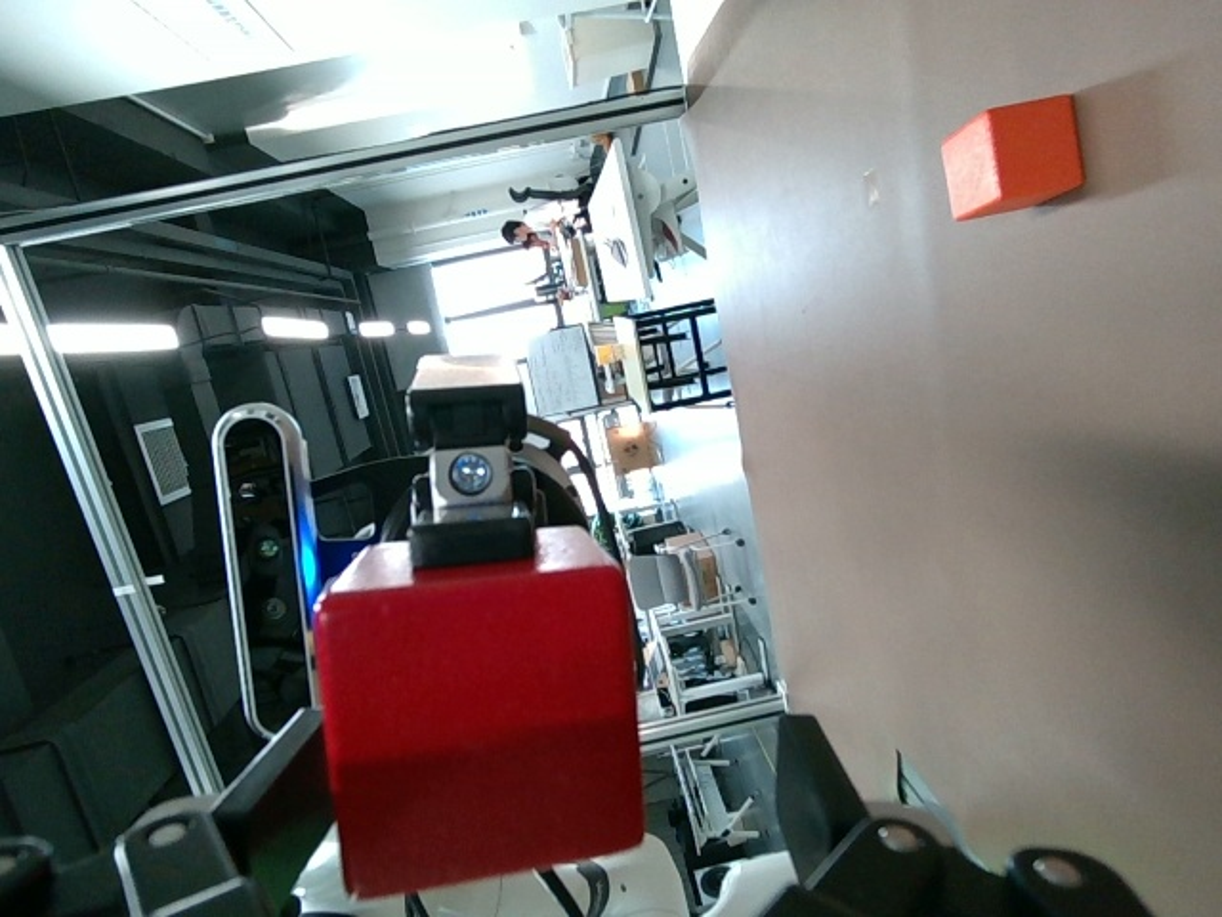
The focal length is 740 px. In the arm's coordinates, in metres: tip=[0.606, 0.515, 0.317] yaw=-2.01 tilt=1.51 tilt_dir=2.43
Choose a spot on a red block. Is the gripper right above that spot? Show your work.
Red block: at (1016, 157)
Going straight down, the gripper lands: right of the picture
Gap right in the picture ≈ -0.201 m
Gap up in the picture ≈ -0.187 m
Picture right, in the arm's axes = (cos(yaw), sin(yaw)) = (cos(-2.01), sin(-2.01)) = (-0.425, -0.905)
Picture up, in the arm's axes = (-sin(yaw), cos(yaw)) = (0.905, -0.425)
Move = gap right × picture right + gap up × picture up = -0.201 × (-0.425, -0.905) + (-0.187) × (0.905, -0.425) = (-0.084, 0.261) m
Goal = tip + move = (0.606, 0.515) + (-0.084, 0.261) = (0.522, 0.776) m
Distance to move = √((-0.084)² + 0.261²) = 0.274 m
Lined up (within 0.02 m)? 0.274 ≥ 0.02, so no
